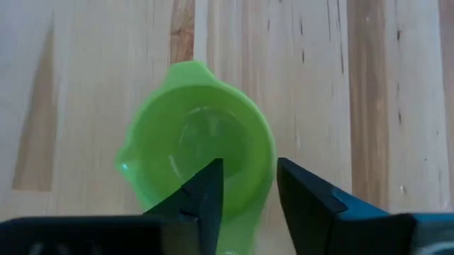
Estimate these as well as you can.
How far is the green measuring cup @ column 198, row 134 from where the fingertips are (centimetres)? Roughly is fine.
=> 3 cm
